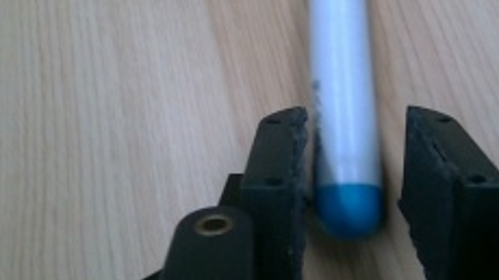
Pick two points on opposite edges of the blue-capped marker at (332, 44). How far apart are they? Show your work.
True size ≈ 1.5 cm
Endpoints: (311, 46), (369, 43)
Size in the image = sqrt((369 - 311)^2 + (46 - 43)^2) = 58 px
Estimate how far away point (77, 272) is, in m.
0.108
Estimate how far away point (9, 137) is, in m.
0.121
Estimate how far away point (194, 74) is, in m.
0.126
